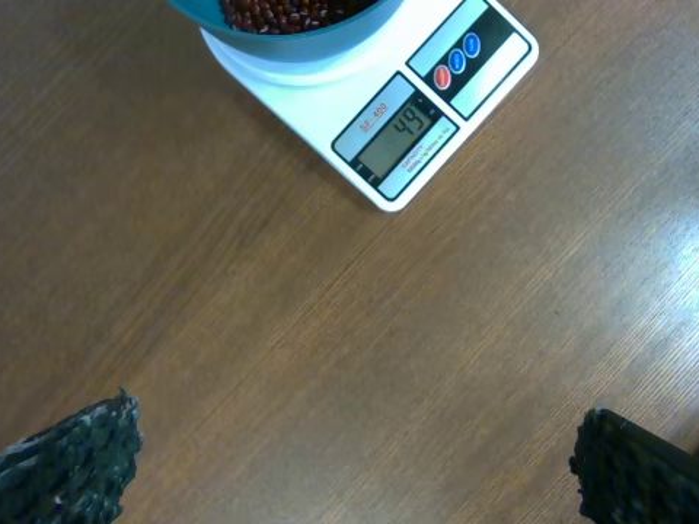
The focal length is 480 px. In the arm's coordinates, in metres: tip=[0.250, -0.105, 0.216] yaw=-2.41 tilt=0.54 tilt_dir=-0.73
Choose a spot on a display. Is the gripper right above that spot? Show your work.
Display: pixel (408, 125)
Spot straight below the gripper: (386, 339)
Gap right in the image ≈ 0.014 m
Gap up in the image ≈ 0.140 m
Image right, in the arm's axes = (cos(yaw), sin(yaw)) = (cos(-2.41), sin(-2.41)) = (-0.744, -0.668)
Image up, in the arm's axes = (-sin(yaw), cos(yaw)) = (0.668, -0.744)
Move = gap right * image right + gap up * image up = 0.014 * (-0.744, -0.668) + 0.140 * (0.668, -0.744) = (0.083, -0.114) m
New position = tip + move = (0.250, -0.105) + (0.083, -0.114) = (0.333, -0.219) m
Length of the move = sqrt(0.083^2 + (-0.114)^2) = 0.141 m
Lined up (within 0.02 m)? 0.141 >= 0.02, so no
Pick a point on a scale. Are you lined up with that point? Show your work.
Scale: pixel (385, 104)
Spot straight below the gripper: (386, 339)
Gap right in the image ≈ -0.001 m
Gap up in the image ≈ 0.154 m
Image right, in the arm's axes = (cos(yaw), sin(yaw)) = (cos(-2.41), sin(-2.41)) = (-0.744, -0.668)
Image up, in the arm's axes = (-sin(yaw), cos(yaw)) = (0.668, -0.744)
Move = gap right * image right + gap up * image up = -0.001 * (-0.744, -0.668) + 0.154 * (0.668, -0.744) = (0.104, -0.114) m
New position = tip + move = (0.250, -0.105) + (0.104, -0.114) = (0.354, -0.219) m
Length of the move = sqrt(0.104^2 + (-0.114)^2) = 0.154 m
Lined up (within 0.02 m)? 0.154 >= 0.02, so no
